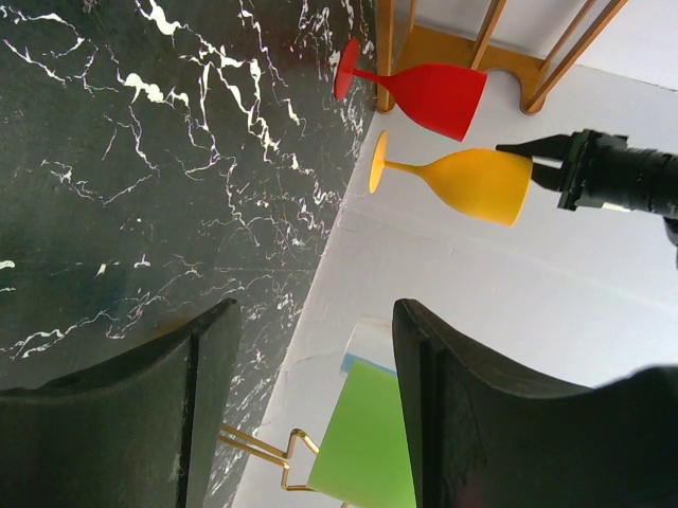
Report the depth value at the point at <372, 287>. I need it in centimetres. Around 83.0 centimetres
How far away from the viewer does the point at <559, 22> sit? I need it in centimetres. Around 69.0 centimetres
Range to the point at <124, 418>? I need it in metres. Around 0.063 metres
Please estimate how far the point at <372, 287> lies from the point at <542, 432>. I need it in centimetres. Around 78.0 centimetres
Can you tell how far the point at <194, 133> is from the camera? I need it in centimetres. Around 25.9 centimetres
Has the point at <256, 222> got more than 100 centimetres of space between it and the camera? No
